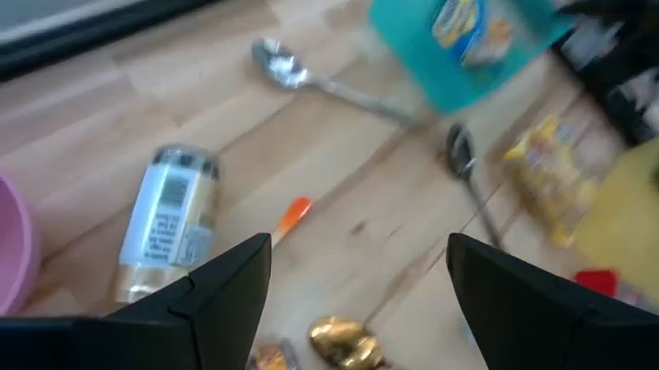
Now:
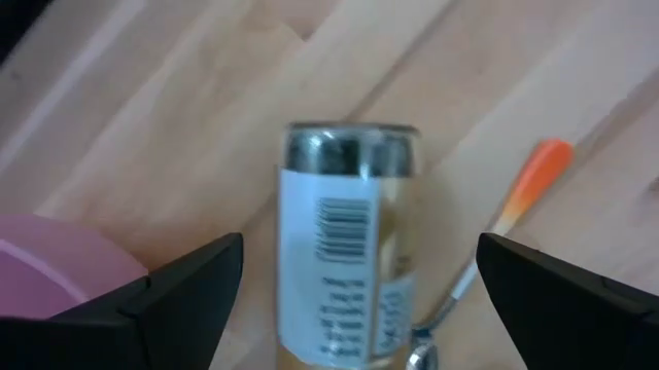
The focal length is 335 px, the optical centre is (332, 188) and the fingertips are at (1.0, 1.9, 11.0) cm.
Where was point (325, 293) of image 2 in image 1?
[156, 222]
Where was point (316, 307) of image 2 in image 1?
[149, 230]
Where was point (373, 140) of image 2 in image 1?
[199, 157]
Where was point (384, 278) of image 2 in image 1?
[191, 220]
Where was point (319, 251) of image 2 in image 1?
[158, 199]
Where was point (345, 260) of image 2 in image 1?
[170, 204]
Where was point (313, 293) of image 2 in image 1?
[149, 223]
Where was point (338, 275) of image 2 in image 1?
[164, 212]
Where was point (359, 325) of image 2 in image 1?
[171, 241]
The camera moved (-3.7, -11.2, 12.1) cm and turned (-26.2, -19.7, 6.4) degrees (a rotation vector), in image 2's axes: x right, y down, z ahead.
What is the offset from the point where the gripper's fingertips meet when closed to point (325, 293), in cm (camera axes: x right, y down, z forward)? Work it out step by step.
Same point in image 1: (156, 222)
Lens distortion: small
With the camera's turn undone = (156, 222) rotated by (26.2, 19.7, -6.4) degrees = (277, 80)
Shift in y = 80 - 293 = -213 px
Pixels from centre = 80 - 188 = -108 px
Depth = (focal length × move down - pixels from centre × move ahead) / shift = (335 × (-11.2) - (-108) × 12.1) / (-213) = (-3752 - (-1306.8)) / (-213) = -2445.2 / (-213) = 11.5 cm
Right of the camera = (x - centre x) × depth / focal length = (325 - 332) × 11.5 / 335 = -0.2 cm
Down from the camera = (y - centre y) × depth / focal length = (293 - 188) × 11.5 / 335 = 3.6 cm
From the fingertips = (right, down, depth) - fingertips = (-0.2, 3.6, 11.5) - (1.0, 1.9, 11.0) = (-1.2, 1.7, 0.5) cm
Between the fingers? no
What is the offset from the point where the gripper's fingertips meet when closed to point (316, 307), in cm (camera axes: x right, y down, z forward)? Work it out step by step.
Same point in image 1: (149, 230)
Lens distortion: small
With the camera's turn undone = (149, 230) rotated by (26.2, 19.7, -6.4) degrees = (274, 88)
Shift in y = 88 - 307 = -219 px
Pixels from centre = 88 - 188 = -100 px
Depth = (focal length × move down - pixels from centre × move ahead) / shift = (335 × (-11.2) - (-100) × 12.1) / (-219) = (-3752 - (-1210)) / (-219) = -2542 / (-219) = 11.6 cm
Right of the camera = (x - centre x) × depth / focal length = (316 - 332) × 11.6 / 335 = -0.6 cm
Down from the camera = (y - centre y) × depth / focal length = (307 - 188) × 11.6 / 335 = 4.1 cm
From the fingertips = (right, down, depth) - fingertips = (-0.6, 4.1, 11.6) - (1.0, 1.9, 11.0) = (-1.6, 2.2, 0.6) cm
Between the fingers? no
